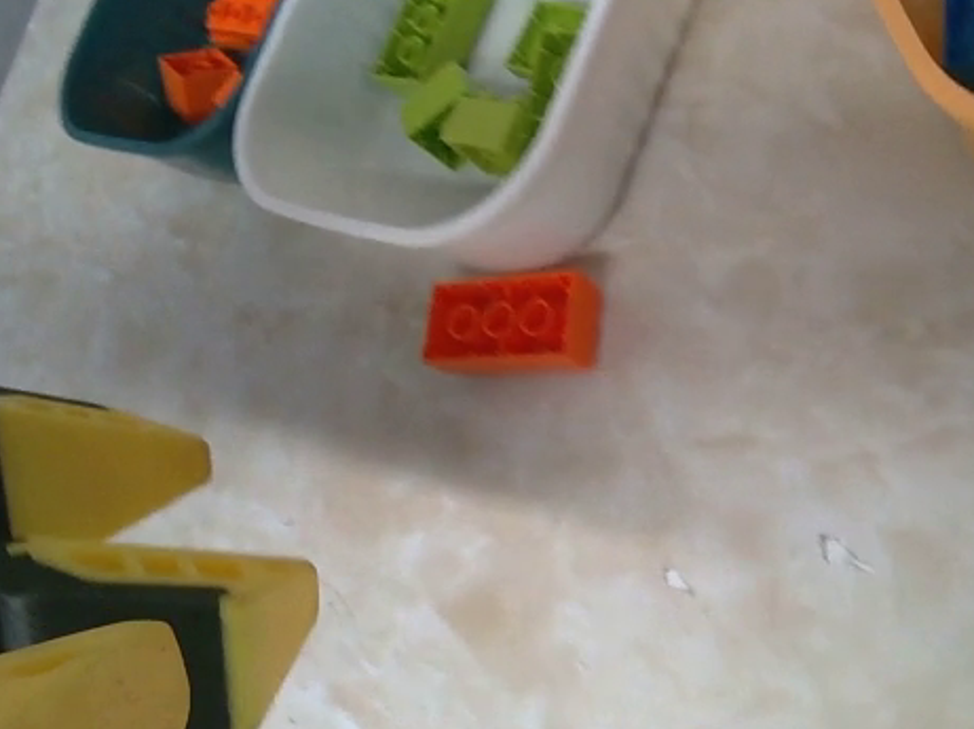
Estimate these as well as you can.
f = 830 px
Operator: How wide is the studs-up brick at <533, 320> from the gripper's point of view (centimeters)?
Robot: about 3.6 cm
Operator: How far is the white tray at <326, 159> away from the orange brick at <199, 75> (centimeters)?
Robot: about 12.9 cm
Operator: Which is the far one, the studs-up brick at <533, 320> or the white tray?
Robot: the white tray
